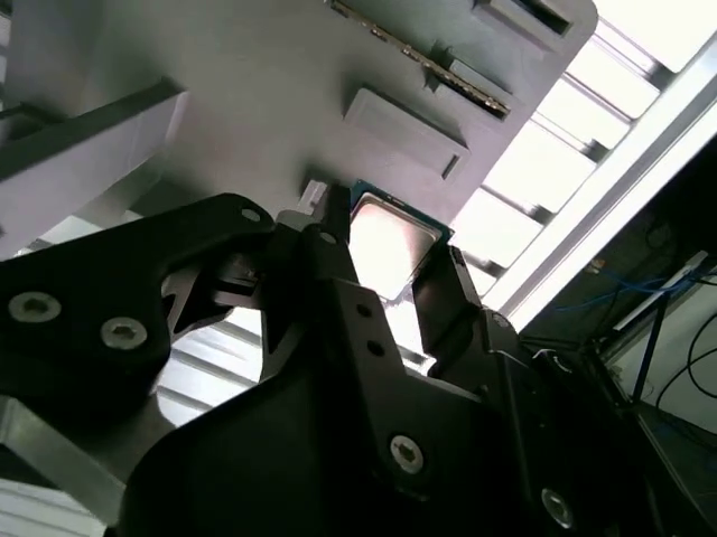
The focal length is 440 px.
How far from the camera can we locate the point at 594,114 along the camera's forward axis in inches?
8.14

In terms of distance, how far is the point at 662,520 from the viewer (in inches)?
3.04

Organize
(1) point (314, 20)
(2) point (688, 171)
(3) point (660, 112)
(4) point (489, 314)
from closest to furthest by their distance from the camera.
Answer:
(4) point (489, 314)
(1) point (314, 20)
(3) point (660, 112)
(2) point (688, 171)

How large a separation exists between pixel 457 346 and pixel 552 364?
24 mm

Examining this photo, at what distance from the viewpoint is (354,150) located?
8.33 inches

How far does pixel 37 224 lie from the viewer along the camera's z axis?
127mm

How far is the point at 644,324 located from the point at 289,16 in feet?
4.13

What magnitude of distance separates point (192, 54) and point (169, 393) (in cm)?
23.2

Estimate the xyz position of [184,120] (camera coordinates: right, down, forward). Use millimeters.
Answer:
(-81, -69, 207)

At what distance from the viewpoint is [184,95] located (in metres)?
0.20

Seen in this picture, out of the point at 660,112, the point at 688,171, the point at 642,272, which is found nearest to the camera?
the point at 660,112

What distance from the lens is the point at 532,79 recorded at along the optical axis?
0.19 metres

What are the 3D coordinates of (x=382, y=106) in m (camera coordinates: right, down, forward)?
(0.011, -0.069, 0.190)

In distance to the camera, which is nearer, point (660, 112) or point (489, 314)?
point (489, 314)

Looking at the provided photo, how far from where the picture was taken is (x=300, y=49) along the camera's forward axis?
0.19 metres

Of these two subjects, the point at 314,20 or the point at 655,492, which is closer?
the point at 655,492

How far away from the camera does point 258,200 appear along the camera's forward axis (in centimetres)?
22.8

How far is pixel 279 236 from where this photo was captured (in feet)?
0.38

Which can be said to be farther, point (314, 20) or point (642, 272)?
point (642, 272)

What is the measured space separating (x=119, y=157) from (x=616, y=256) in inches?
50.62

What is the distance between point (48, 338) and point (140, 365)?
1.2 centimetres

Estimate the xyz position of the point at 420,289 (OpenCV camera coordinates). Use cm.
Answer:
(2.2, 0.8, 15.7)

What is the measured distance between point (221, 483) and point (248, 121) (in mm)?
182
